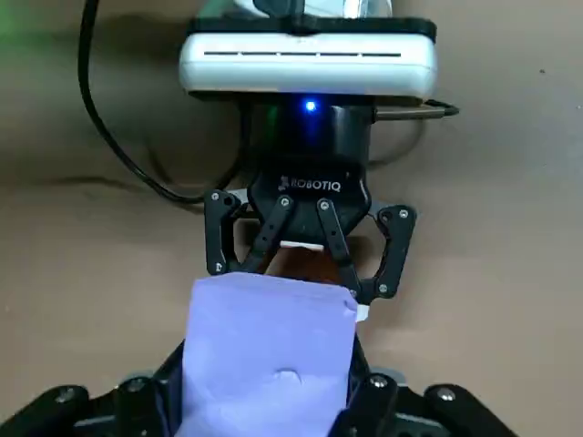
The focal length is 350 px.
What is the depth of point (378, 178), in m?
0.284
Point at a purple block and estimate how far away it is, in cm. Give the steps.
Location: (268, 346)
Opposite edges: (184, 352), (349, 364)
Apparent span = √((349 − 184)² + (364 − 352)²) = 165 px
Actual span ≈ 5.6 cm
Distance = focal length × actual span / apparent span = 350 × 5.6 / 165 = 11.9 cm
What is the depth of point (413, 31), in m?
0.140
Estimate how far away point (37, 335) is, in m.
0.302
